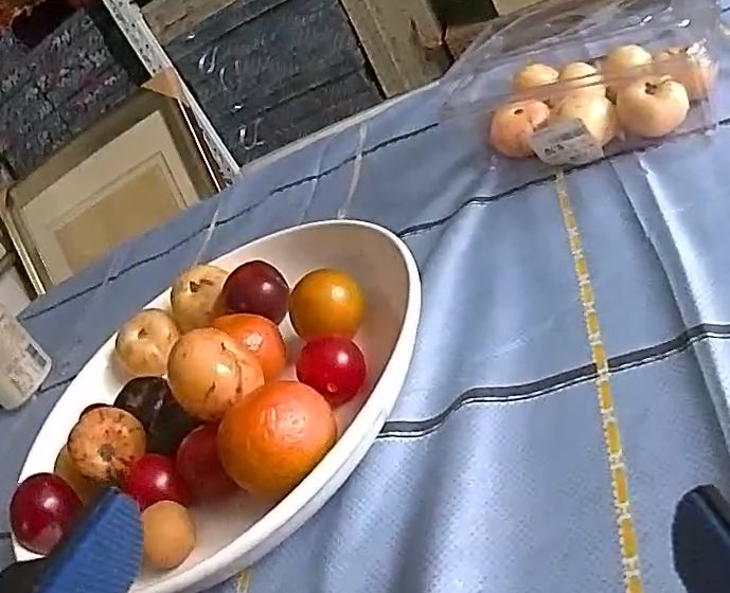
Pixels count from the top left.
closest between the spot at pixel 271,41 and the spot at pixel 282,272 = the spot at pixel 282,272
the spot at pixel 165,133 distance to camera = 1.3 meters
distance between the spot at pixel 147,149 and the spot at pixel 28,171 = 0.5 meters
